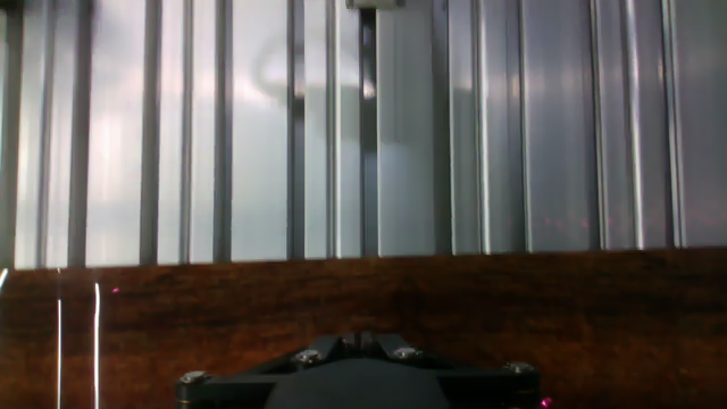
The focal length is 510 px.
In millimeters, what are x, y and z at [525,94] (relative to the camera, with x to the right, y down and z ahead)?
(85, -57, 277)

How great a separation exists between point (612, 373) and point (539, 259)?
6.4 centimetres

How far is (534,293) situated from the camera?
260 mm

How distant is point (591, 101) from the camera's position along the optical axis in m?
0.275

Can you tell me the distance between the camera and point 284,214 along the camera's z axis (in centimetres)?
27.8

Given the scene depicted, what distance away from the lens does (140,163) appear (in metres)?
0.283

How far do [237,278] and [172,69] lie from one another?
12.1cm

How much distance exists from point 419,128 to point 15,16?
238 mm

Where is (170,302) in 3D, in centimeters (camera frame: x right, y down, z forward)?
(-10.3, 5.4, 27.1)

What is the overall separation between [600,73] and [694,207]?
3.37 inches

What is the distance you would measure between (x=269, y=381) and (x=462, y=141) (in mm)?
193

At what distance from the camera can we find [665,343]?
0.254 metres

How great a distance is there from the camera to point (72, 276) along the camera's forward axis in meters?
0.279

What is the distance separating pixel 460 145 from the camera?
277mm

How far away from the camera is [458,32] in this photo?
28.0 centimetres

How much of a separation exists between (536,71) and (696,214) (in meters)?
0.112

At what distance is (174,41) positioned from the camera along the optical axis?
28.6cm

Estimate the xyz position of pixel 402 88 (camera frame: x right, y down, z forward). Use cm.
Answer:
(2.0, -6.1, 28.0)
